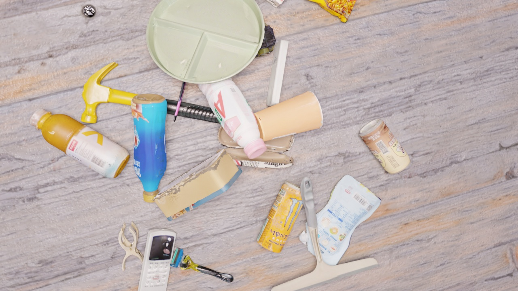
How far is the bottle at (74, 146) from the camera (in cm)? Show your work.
Edges: (32, 114), (123, 168)
Actual size across the line of sight ≈ 20.7 cm
Size in pixels = √((123 − 32)² + (168 − 114)²) = 106 px
Focal length ≈ 370 px
Depth = focal length × actual size / size in pixels = 370 × 20.7 / 106 = 72.3 cm
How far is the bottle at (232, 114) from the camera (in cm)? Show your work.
Edges: (216, 82), (259, 156)
Actual size across the line of sight ≈ 16.6 cm
Size in pixels = √((259 − 216)² + (156 − 82)²) = 86 px
Depth = focal length × actual size / size in pixels = 370 × 16.6 / 86 = 71.4 cm
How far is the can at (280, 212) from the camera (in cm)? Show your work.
Edges: (297, 186), (266, 249)
Actual size across the line of sight ≈ 15.0 cm
Size in pixels = √((297 − 266)² + (249 − 186)²) = 70 px
Depth = focal length × actual size / size in pixels = 370 × 15.0 / 70 = 79.3 cm
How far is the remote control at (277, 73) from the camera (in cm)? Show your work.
Edges: (282, 39), (272, 105)
Actual size across the line of sight ≈ 13.8 cm
Size in pixels = √((282 − 272)² + (105 − 39)²) = 67 px
Depth = focal length × actual size / size in pixels = 370 × 13.8 / 67 = 76.2 cm
